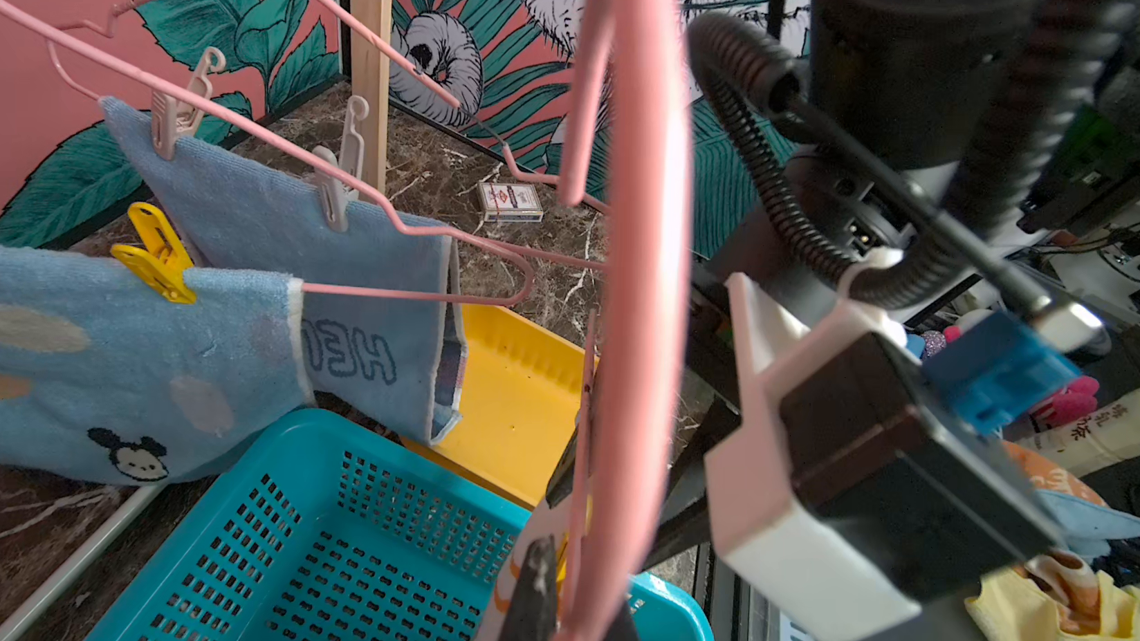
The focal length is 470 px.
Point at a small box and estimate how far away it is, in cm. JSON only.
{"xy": [512, 204], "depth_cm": 67.2}
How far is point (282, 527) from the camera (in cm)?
35.6
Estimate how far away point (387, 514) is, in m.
0.37
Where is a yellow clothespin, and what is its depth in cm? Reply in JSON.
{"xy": [157, 264], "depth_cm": 21.5}
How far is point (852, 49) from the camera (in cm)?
10.5
